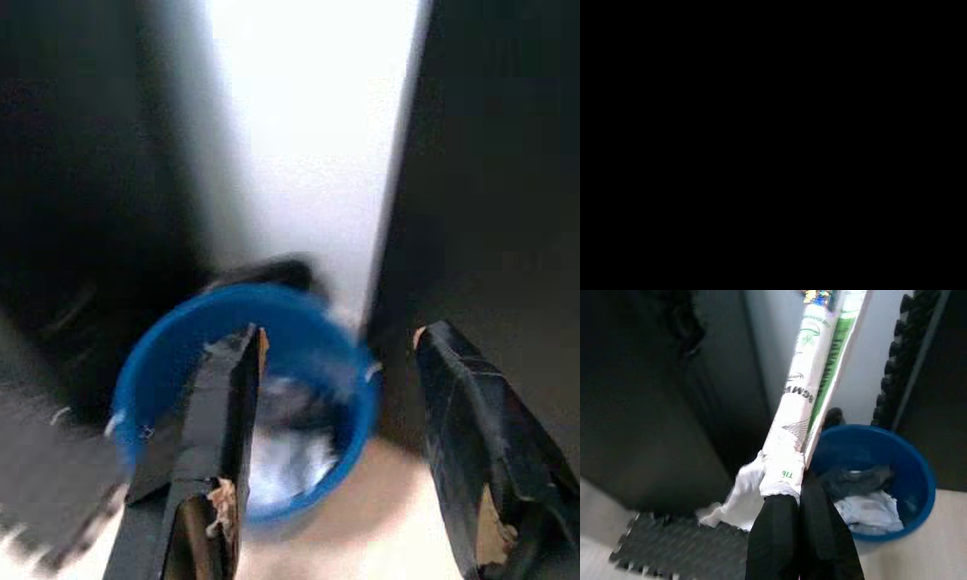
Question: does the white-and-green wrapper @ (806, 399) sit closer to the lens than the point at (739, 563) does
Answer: Yes

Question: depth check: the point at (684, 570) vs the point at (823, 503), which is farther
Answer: The point at (684, 570) is deeper.

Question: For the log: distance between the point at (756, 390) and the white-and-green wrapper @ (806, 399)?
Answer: Close to 0.756 m.

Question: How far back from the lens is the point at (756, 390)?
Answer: That's 0.851 m.

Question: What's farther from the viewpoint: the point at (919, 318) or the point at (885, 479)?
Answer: The point at (885, 479), it's more distant.

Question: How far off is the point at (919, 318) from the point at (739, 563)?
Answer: It's about 0.810 m.

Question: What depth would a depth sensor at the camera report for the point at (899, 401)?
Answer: I'd say 0.626 m.

